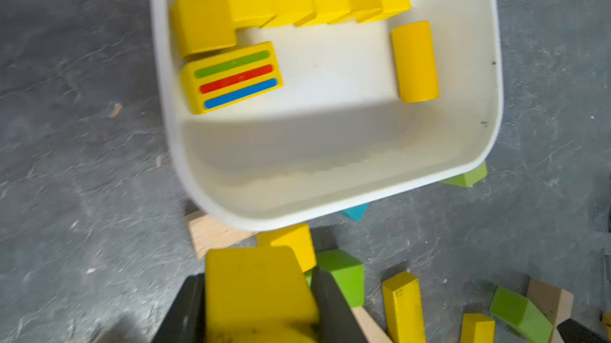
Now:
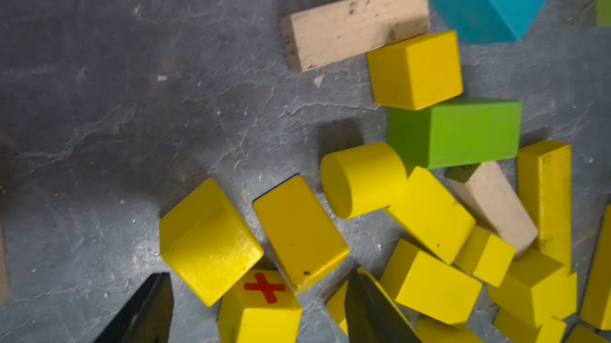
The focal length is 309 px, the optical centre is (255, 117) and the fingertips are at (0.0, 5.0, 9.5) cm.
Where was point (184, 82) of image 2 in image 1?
[108, 271]
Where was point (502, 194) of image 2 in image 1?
[365, 325]
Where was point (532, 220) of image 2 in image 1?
[393, 342]
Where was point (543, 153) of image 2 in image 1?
[396, 288]
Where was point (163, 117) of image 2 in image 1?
[90, 300]
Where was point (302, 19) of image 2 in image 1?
[197, 223]
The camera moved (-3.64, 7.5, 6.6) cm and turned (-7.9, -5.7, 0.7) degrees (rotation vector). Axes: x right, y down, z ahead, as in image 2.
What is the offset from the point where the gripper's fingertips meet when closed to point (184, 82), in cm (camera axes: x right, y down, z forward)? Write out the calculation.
Match in image 1: (108, 271)
Lens distortion: small, but non-square pixels can throw off triangulation
Depth ≈ 13.6 cm
Right of the camera = (x - centre x) * depth / focal length = (184 - 255) * 13.6 / 309 = -3.1 cm
Down from the camera = (y - centre y) * depth / focal length = (82 - 117) * 13.6 / 309 = -1.5 cm
From the fingertips = (right, down, depth) - fingertips = (-3.1, -1.5, 13.6) - (0.0, 5.0, 9.5) = (-3.1, -6.5, 4.1) cm
Between the fingers? no
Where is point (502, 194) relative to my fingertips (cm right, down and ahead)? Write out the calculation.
Match in image 1: (365, 325)
Lens distortion: small
Corrected for the turn = (365, 325) rotated by (7.9, 5.7, -0.7) degrees = (393, 273)
Shift in x = 393 - 502 = -109 px
Pixels from centre = 393 - 255 = 138 px
Depth = (focal length * move right - pixels from centre * move ahead) / shift = (309 * (-3.64) - 138 * 6.6) / (-109) = (-1124.76 - 910.8) / (-109) = -2035.56 / (-109) = 18.7 cm
Right of the camera ≈ 15.0 cm
Down from the camera ≈ 4.3 cm
From the fingertips = (right, down, depth) - fingertips = (15.0, 4.3, 18.7) - (0.0, 5.0, 9.5) = (15.0, -0.7, 9.2) cm
Between the fingers? no
